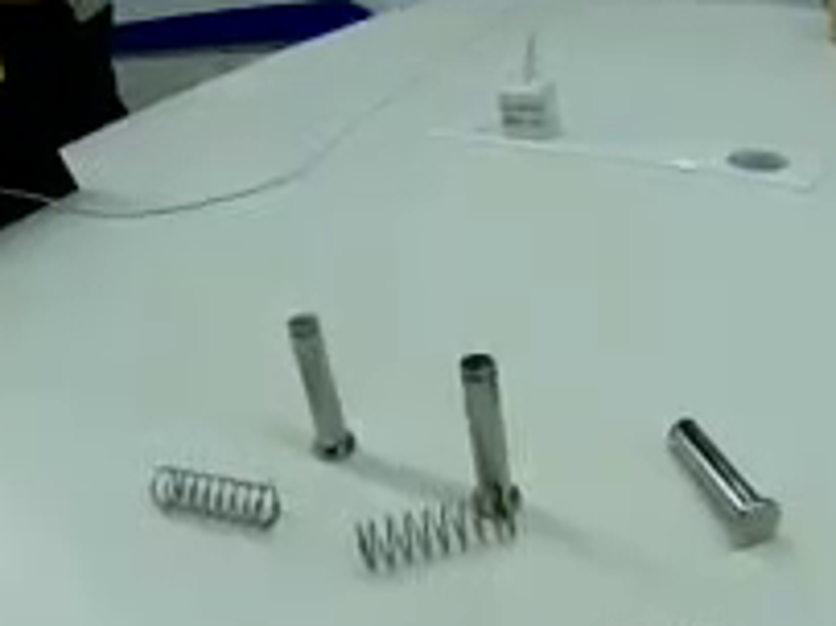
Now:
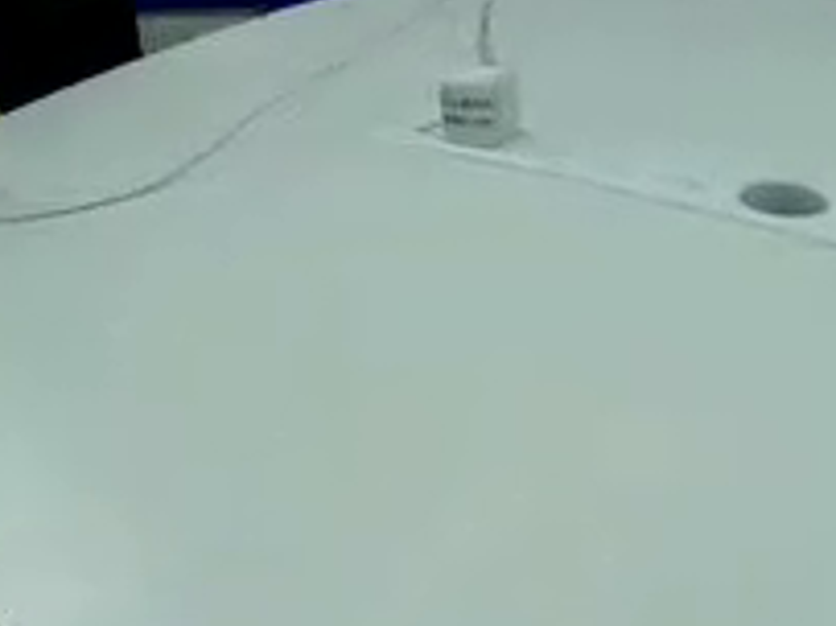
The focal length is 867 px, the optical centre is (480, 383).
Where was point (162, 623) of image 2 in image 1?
[445, 407]
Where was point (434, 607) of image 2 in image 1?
[611, 377]
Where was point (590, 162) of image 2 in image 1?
[617, 146]
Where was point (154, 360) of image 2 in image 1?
[354, 283]
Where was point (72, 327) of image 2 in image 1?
[270, 272]
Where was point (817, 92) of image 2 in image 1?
[769, 87]
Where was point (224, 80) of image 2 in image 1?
[284, 103]
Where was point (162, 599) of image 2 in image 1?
[438, 397]
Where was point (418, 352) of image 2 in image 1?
[544, 262]
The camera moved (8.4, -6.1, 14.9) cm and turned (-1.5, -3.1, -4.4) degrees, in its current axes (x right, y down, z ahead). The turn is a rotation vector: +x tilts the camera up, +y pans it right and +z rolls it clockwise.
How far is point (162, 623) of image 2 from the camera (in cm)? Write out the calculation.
In image 1: (445, 407)
Lens distortion: too large to triangulate
Depth by eye ≈ 20.2 cm
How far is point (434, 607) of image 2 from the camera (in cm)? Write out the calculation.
In image 1: (611, 377)
Lens distortion: small
Without the rotation = (611, 377) rotated by (1.5, 3.1, 4.4) degrees = (660, 366)
Shift in y = 366 - 607 = -241 px
Pixels from centre = 366 - 383 = -17 px
Depth = (focal length * move down - pixels from centre * move ahead) / shift = (867 * (-6.1) - (-17) * 14.9) / (-241) = (-5288.7 - (-253.3)) / (-241) = -5035.4 / (-241) = 20.9 cm
